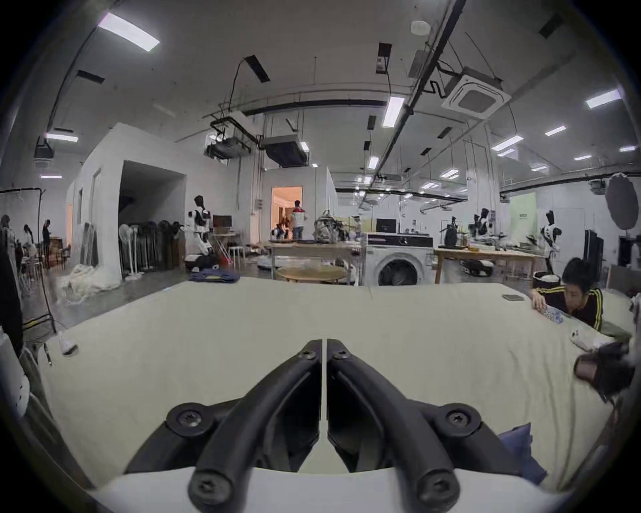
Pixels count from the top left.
Of the pair point x=381, y=224 and point x=486, y=234, the one farther out is point x=381, y=224.
Of point x=178, y=183 and point x=294, y=189, the camera is farther from point x=294, y=189.
Relative to the camera, point x=423, y=105 sits at a depth of 4.24m.
The camera is separated from point x=300, y=314 by 0.66m.
Between point x=178, y=183 and point x=294, y=189, the distance is 3.94m.
The distance between the lens and point x=188, y=246 is 4.16m.
